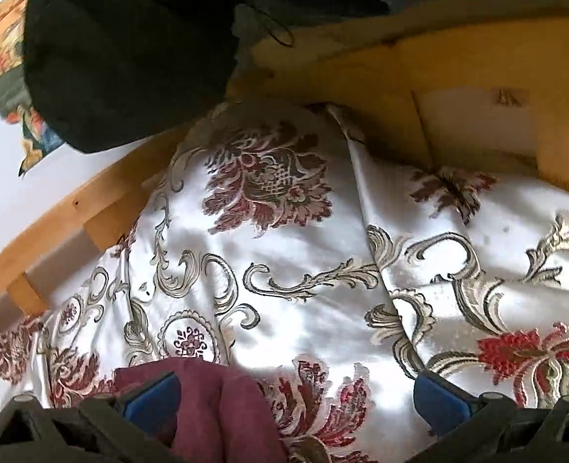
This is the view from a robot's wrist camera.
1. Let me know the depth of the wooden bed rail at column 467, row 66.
254 millimetres
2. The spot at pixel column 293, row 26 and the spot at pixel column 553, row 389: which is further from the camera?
the spot at pixel column 293, row 26
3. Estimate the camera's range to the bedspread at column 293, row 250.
348 millimetres
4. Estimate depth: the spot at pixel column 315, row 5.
272 millimetres
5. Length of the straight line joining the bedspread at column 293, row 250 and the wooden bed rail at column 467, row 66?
231 millimetres
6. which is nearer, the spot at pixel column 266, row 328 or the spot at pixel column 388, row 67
the spot at pixel column 266, row 328
